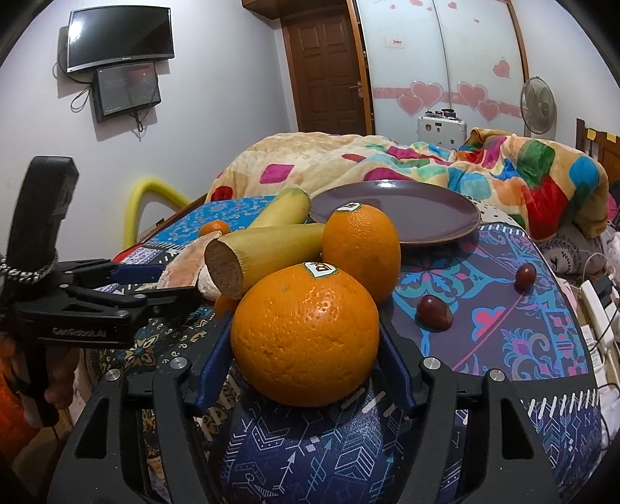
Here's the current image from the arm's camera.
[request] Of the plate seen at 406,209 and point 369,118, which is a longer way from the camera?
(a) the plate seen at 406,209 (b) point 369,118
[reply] b
